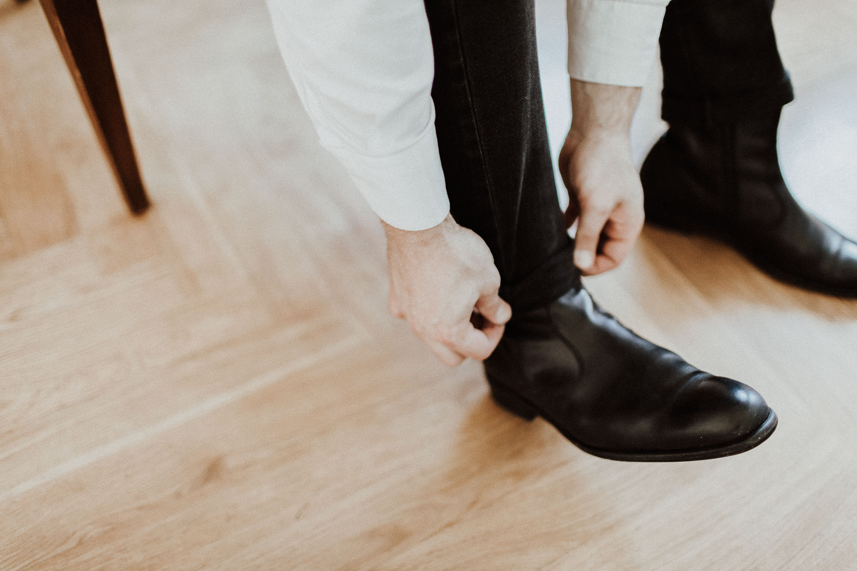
Find the distance between the shoe sole at (612, 455) and the camera. Reply in plain English.
The depth of the shoe sole at (612, 455) is 73.8 centimetres.
How far off is the trouser hem at (726, 105) from whoever took this picture? Reply in plain English.
The estimated depth of the trouser hem at (726, 105) from the camera is 84.2 centimetres.
5.8 centimetres of clearance, enough for the black leather shoe at (618, 389)? Reply YES or NO.
NO
Need the farther of the white shirt cuff at (402, 183) and the black leather shoe at (618, 389) from the camera. Reply in plain English.
Between the white shirt cuff at (402, 183) and the black leather shoe at (618, 389), the object deeper in the scene is the black leather shoe.
